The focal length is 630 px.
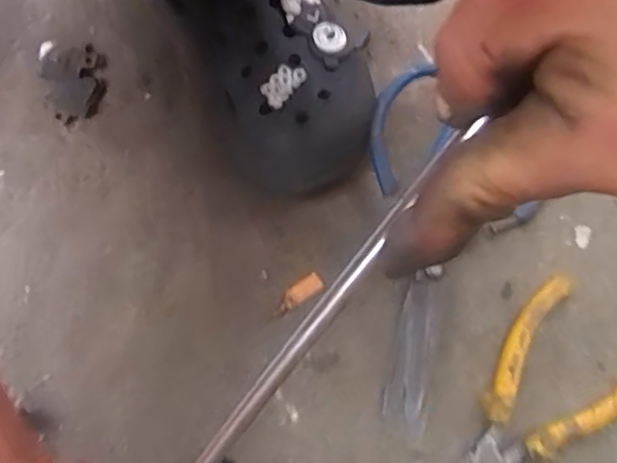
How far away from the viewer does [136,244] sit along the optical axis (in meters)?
0.405

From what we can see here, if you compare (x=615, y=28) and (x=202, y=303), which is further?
(x=202, y=303)

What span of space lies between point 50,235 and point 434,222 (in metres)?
0.313

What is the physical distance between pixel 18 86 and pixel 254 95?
187 mm

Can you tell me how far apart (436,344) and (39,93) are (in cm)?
32.0

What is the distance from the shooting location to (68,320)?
38.4 centimetres

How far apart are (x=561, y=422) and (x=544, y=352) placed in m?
0.043

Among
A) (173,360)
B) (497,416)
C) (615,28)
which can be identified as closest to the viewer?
(615,28)

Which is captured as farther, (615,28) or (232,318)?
(232,318)

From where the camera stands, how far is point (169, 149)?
1.420ft

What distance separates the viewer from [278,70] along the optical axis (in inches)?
14.89

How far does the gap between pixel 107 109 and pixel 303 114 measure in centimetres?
15.7

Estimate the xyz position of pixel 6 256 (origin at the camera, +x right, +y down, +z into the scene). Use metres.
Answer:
(-0.190, 0.016, 0.397)

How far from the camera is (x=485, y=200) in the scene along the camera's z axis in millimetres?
149

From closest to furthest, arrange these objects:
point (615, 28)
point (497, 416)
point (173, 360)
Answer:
point (615, 28) → point (497, 416) → point (173, 360)

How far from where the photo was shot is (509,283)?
391mm

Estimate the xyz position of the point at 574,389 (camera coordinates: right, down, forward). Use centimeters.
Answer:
(15.5, 9.2, 36.2)

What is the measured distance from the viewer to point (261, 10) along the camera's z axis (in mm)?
384

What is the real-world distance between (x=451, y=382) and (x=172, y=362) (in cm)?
16.7

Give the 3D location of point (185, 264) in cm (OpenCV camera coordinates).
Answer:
(-7.9, 2.1, 40.1)

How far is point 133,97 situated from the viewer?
1.472 ft

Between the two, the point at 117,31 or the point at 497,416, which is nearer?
the point at 497,416

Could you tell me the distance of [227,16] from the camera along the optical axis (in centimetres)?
38.0
